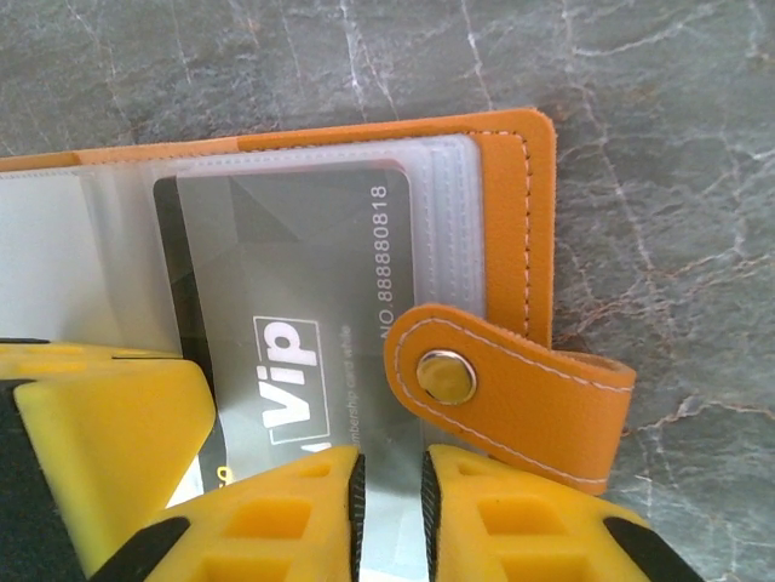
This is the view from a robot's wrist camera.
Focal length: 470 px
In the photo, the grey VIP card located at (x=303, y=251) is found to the left of the gripper.
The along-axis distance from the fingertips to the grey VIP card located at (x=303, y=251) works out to 0.012 m.
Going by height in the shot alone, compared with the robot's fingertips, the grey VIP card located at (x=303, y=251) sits higher.
